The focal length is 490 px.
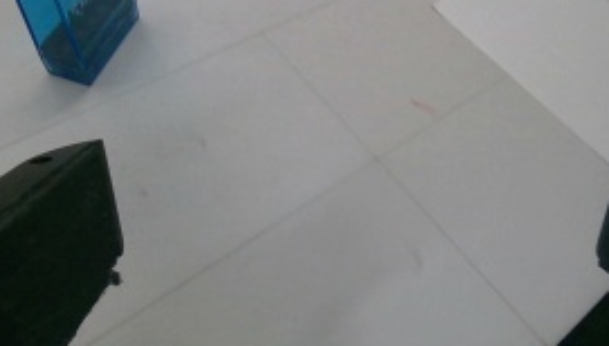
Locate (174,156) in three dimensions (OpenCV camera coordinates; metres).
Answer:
(-0.056, -0.007, 0.212)

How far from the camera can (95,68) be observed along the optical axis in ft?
0.743

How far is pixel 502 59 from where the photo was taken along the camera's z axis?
0.871 ft

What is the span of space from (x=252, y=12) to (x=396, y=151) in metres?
0.108

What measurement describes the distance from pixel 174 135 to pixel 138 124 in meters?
0.017

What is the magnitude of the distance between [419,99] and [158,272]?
14.7cm

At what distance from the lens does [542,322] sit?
191mm

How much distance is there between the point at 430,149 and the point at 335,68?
0.063 meters

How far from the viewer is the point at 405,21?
0.892 ft

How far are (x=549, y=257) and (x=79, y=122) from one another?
21.3 centimetres

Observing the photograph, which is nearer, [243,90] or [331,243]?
[331,243]

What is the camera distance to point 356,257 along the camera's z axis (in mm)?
197

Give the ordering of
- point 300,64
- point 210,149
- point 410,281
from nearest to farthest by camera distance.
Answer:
point 410,281
point 210,149
point 300,64

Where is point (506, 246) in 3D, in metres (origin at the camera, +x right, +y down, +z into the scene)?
(0.088, 0.032, 0.207)

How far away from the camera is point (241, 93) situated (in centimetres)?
23.4

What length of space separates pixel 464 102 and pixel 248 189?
120 mm

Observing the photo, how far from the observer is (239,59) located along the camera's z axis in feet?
0.804

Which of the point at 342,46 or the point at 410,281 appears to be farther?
the point at 342,46

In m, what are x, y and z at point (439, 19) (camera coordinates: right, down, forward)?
(0.076, -0.086, 0.276)

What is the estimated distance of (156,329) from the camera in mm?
174

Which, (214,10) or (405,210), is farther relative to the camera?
(214,10)

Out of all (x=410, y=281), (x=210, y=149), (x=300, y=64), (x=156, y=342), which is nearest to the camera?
(x=156, y=342)

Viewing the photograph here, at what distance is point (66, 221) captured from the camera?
75mm
